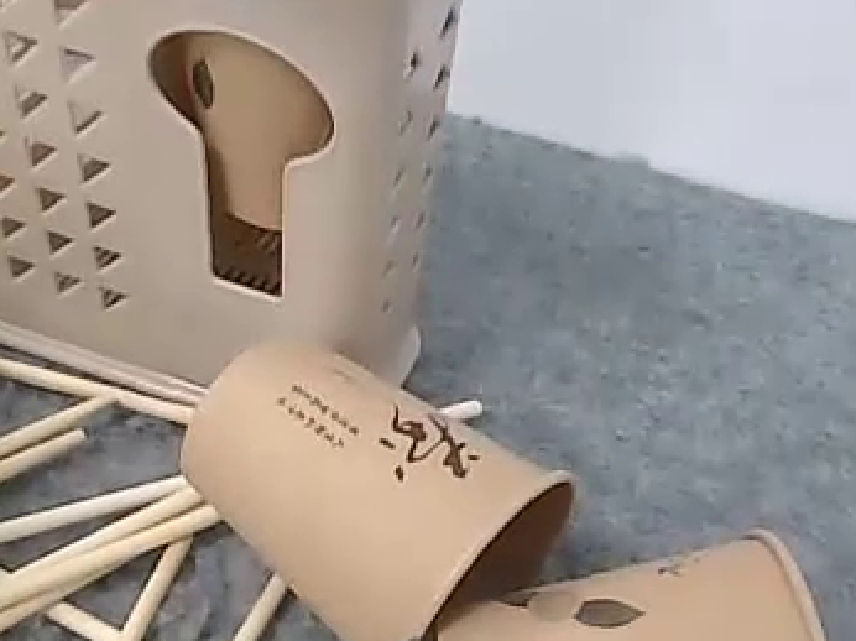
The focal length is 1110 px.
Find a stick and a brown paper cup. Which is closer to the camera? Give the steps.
Stick: pixel (127, 498), depth: about 32.0 cm
Brown paper cup: pixel (384, 508), depth: about 26.4 cm
Depths: 26.4 < 32.0
Closer: brown paper cup
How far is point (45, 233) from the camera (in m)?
0.33
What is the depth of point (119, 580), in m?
0.31
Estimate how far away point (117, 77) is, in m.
0.29
